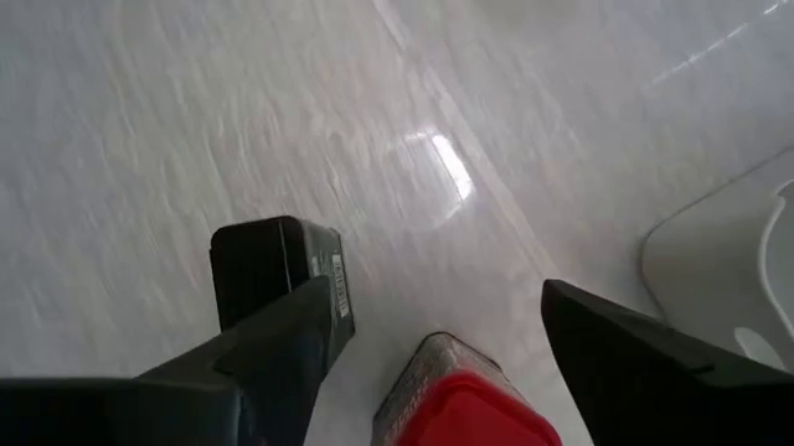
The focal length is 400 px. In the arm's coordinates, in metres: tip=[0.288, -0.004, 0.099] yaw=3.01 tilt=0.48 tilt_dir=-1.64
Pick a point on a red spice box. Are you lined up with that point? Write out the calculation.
Red spice box: at (465, 403)
Where the gripper would land: (426, 283)
Error right in the picture ≈ 0.010 m
Error up in the picture ≈ -0.034 m
Picture right, in the arm's axes = (cos(yaw), sin(yaw)) = (cos(3.01), sin(3.01)) = (-0.991, 0.131)
Picture up, in the arm's axes = (-sin(yaw), cos(yaw)) = (-0.131, -0.991)
Move = error right × picture right + error up × picture up = 0.010 × (-0.991, 0.131) + (-0.034) × (-0.131, -0.991) = (-0.005, 0.035) m
Target = tip + move = (0.288, -0.004) + (-0.005, 0.035) = (0.283, 0.031) m
Length of the move = √((-0.005)² + 0.035²) = 0.035 m
Lined up (within 0.02 m)? 0.035 ≥ 0.02, so no
